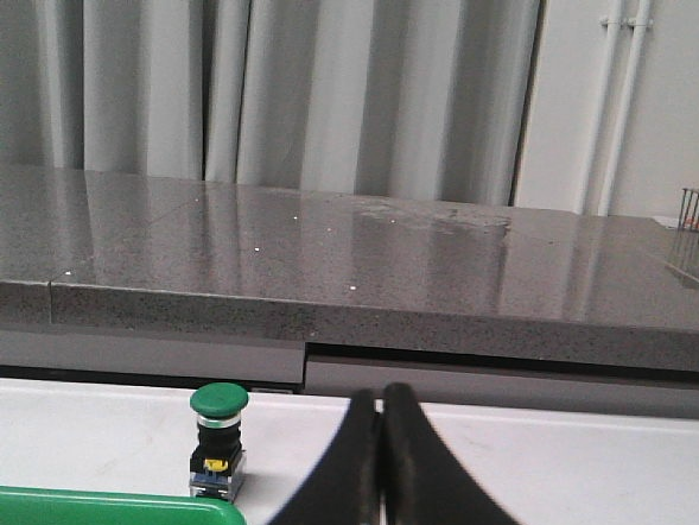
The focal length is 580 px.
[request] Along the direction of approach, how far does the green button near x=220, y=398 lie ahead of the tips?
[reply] 245 millimeters
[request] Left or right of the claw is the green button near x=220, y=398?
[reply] left
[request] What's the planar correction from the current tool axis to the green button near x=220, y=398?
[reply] left by 111 millimeters; down by 150 millimeters
